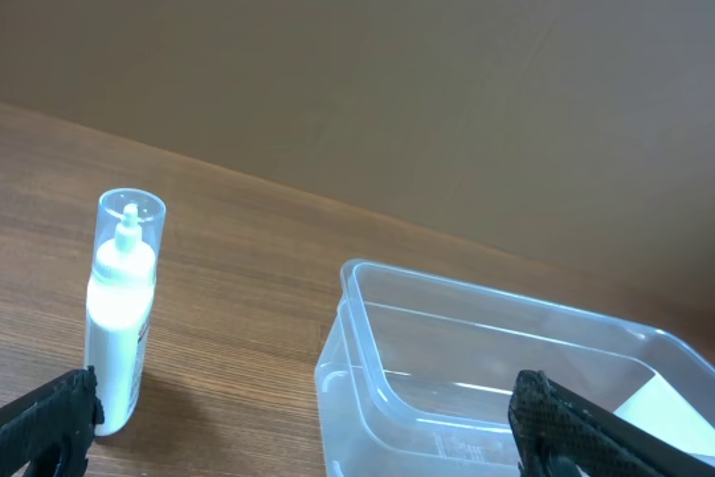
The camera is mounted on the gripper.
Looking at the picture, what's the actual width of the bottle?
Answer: 3 centimetres
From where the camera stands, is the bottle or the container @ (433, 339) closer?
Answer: the bottle
